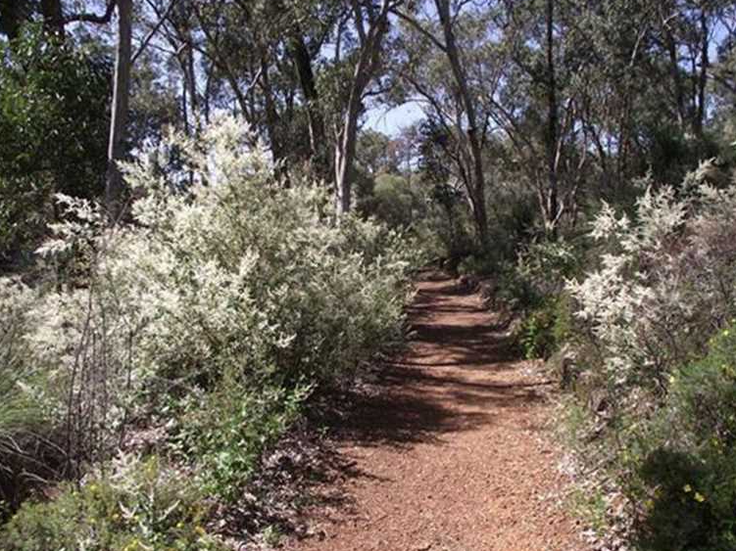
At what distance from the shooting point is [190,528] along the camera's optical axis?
346cm

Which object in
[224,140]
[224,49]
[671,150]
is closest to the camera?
[224,140]

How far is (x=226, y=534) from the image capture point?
3805mm

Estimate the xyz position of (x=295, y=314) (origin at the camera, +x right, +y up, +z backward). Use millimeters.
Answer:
(-651, -351, -5832)

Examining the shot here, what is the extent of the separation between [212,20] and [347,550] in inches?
626

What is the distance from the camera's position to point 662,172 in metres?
13.6

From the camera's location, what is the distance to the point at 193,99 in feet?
61.9

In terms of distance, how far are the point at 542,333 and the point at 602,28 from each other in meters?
14.7

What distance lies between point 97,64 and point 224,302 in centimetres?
678

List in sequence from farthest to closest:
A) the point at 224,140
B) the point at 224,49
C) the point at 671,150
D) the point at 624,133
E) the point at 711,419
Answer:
the point at 624,133 → the point at 224,49 → the point at 671,150 → the point at 224,140 → the point at 711,419

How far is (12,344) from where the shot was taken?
5.42 metres

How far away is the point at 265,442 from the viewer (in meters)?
4.62

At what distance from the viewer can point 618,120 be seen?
23.6m

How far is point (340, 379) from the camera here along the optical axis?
22.6 ft

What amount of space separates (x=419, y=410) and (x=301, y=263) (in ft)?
6.19

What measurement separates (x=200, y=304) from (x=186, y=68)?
55.9ft

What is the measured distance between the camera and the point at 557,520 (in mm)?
4053

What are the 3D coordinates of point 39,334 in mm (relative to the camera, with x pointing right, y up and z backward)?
(-2645, -474, -5209)

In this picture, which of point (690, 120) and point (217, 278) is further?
point (690, 120)

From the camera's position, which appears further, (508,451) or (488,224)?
(488,224)

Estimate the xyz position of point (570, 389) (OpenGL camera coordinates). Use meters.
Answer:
(1.93, -1.08, -6.25)

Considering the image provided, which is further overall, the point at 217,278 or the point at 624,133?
the point at 624,133

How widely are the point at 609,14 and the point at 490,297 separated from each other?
11.0m
